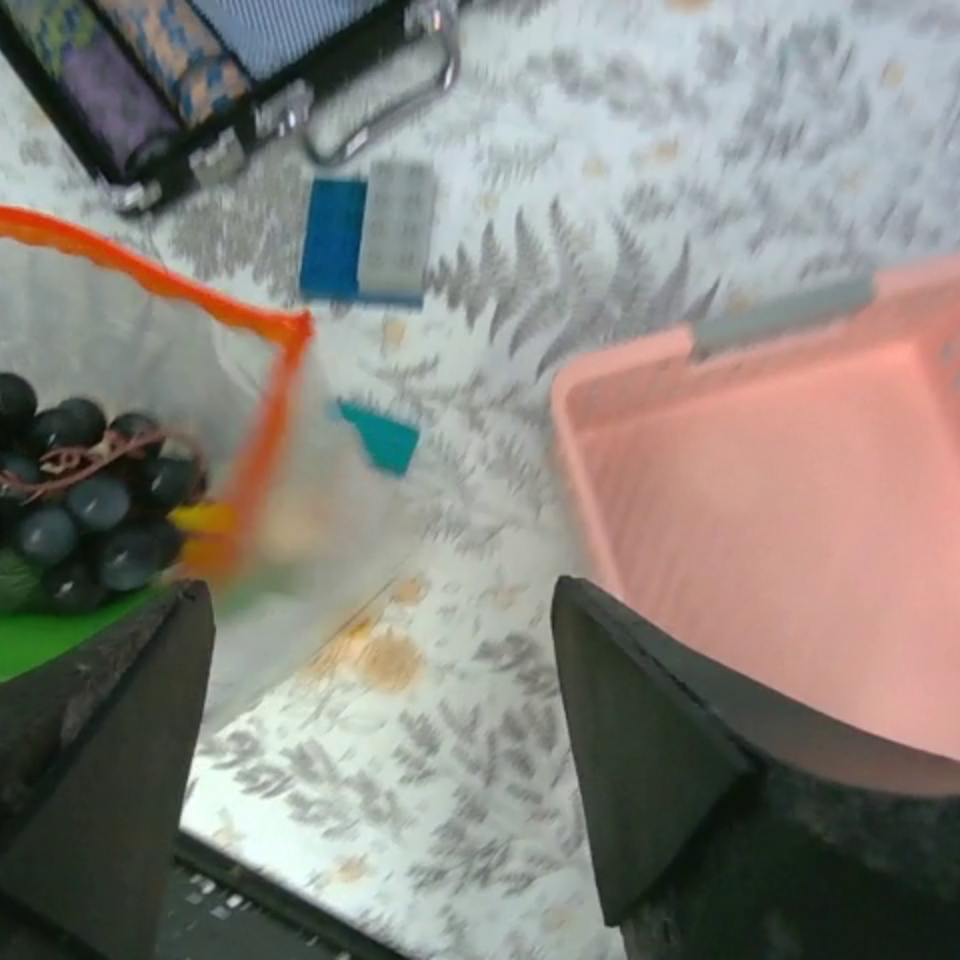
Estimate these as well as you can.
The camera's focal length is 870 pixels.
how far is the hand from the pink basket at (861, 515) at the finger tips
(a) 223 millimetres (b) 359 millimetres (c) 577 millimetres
b

